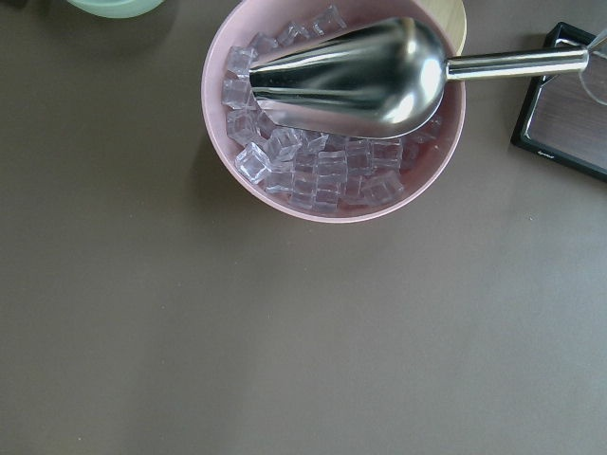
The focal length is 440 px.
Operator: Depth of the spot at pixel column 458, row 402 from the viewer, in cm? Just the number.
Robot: 39.8
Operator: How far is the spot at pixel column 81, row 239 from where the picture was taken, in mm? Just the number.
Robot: 399
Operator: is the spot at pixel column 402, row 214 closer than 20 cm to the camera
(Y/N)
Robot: N
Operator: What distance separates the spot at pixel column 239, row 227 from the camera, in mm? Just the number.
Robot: 407
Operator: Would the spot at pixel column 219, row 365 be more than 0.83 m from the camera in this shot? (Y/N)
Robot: N
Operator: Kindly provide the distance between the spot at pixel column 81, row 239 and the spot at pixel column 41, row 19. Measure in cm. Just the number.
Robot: 21.9
